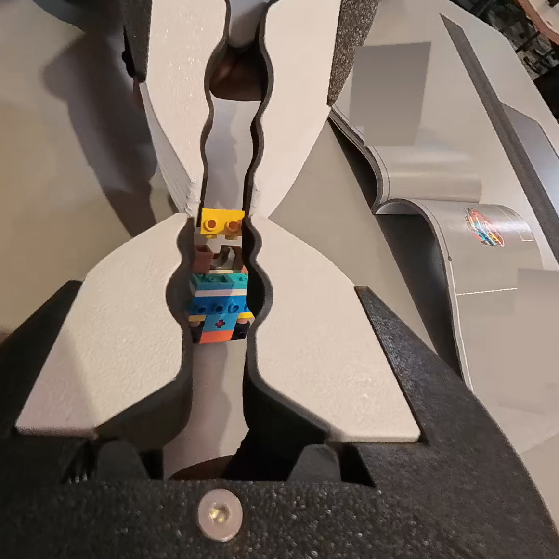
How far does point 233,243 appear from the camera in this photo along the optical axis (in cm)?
17.2

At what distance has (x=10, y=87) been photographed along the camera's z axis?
179 millimetres

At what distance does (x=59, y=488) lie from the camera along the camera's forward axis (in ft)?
0.17

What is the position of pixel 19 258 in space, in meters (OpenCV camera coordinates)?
(-0.114, -0.009, 0.152)

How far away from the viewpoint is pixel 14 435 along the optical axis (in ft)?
0.19

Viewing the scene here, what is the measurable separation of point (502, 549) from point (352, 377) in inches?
1.15

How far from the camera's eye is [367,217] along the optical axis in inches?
11.64

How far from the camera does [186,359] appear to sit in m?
0.07

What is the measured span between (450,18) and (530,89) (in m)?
0.17

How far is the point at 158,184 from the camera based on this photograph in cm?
20.7

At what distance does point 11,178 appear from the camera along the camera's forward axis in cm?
16.2

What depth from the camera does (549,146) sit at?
0.58 m

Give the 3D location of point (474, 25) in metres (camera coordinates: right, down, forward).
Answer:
(0.324, -0.439, 0.686)

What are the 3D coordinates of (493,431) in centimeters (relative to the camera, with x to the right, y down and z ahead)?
(3.4, 2.4, 7.4)

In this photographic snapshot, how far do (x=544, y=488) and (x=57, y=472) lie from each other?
298 millimetres
